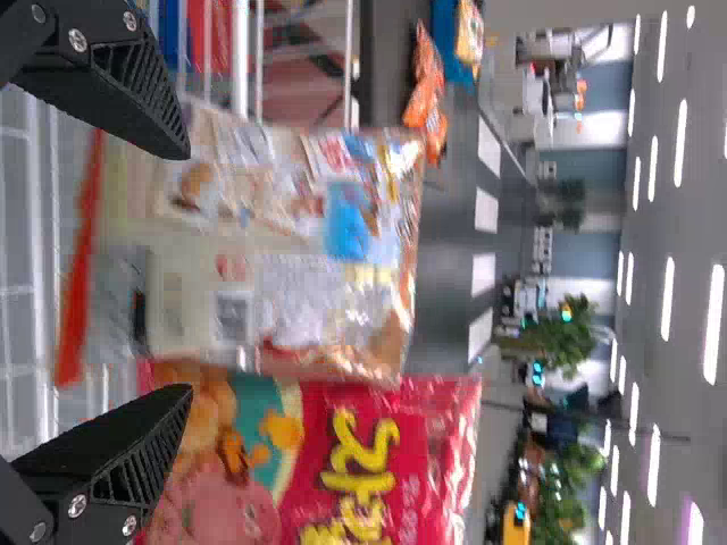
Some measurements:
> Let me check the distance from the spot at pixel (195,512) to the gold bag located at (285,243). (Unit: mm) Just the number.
170
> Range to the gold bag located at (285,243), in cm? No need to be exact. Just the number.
23
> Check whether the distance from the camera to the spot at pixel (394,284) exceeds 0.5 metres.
no
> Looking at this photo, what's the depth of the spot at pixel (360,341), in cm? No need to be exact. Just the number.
27
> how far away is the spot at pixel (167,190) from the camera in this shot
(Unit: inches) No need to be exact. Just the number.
9
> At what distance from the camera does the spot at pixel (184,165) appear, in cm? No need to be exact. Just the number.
22
